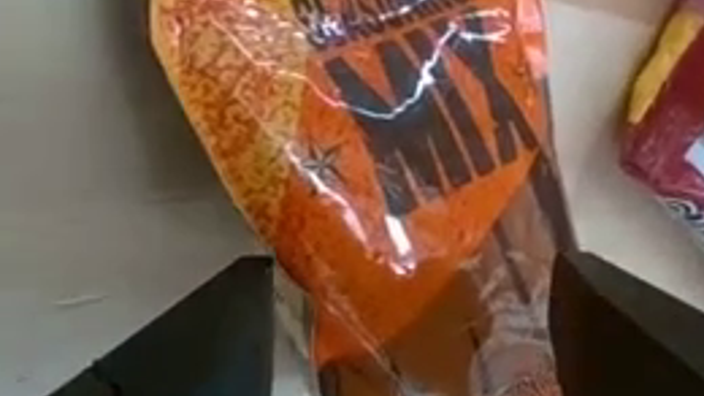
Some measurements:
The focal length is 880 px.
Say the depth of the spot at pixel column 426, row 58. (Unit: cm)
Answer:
11.7 centimetres
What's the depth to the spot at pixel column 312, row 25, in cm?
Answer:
10.7 centimetres
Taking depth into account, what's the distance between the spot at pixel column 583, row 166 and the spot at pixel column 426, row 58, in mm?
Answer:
89 millimetres
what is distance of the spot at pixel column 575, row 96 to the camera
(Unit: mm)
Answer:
182 millimetres
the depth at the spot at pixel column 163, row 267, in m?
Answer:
0.117 metres
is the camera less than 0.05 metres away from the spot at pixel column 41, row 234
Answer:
no
